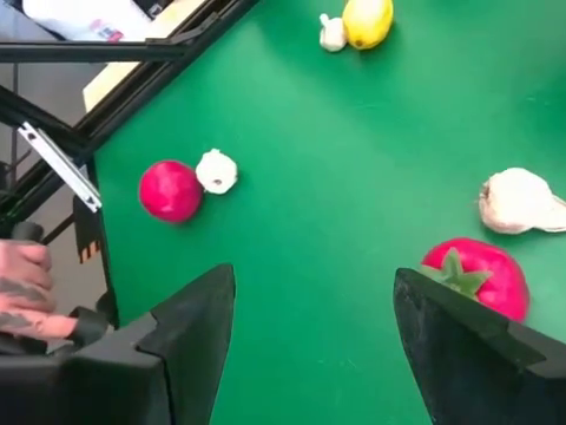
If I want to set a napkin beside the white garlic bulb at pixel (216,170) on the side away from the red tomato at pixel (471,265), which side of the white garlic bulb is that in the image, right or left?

Left.

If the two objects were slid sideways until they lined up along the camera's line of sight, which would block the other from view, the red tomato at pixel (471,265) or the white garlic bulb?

The red tomato.

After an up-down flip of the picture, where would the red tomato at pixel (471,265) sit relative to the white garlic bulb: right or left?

Right.

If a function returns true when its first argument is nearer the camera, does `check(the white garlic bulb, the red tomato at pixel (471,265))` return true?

No.

